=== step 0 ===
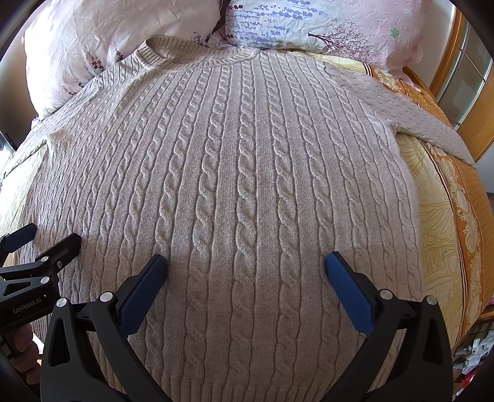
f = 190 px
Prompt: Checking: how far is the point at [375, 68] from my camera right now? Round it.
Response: The camera is 22 centimetres from the point at [375, 68].

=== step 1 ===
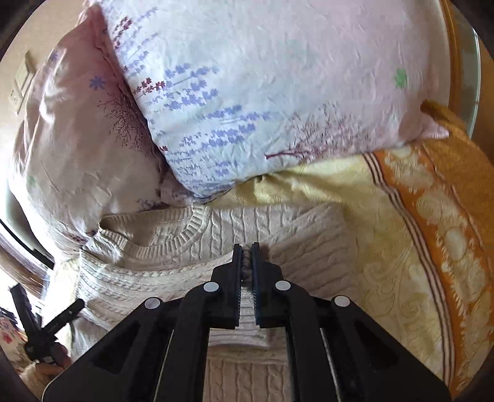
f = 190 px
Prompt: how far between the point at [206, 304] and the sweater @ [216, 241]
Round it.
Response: About 14 centimetres, straight-line.

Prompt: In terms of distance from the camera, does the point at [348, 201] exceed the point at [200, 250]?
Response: No.

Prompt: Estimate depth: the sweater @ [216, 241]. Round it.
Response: I'd estimate 21 centimetres.

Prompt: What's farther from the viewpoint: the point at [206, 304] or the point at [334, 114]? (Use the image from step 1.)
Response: The point at [334, 114], it's more distant.

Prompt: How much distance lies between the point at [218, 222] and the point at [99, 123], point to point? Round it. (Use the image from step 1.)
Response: 20 centimetres or so.

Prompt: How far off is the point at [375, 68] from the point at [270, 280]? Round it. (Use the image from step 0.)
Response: Just about 38 centimetres.

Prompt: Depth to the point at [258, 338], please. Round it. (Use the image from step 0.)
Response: It's 8 centimetres away.

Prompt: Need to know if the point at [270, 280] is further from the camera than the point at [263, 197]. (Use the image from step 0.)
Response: No.

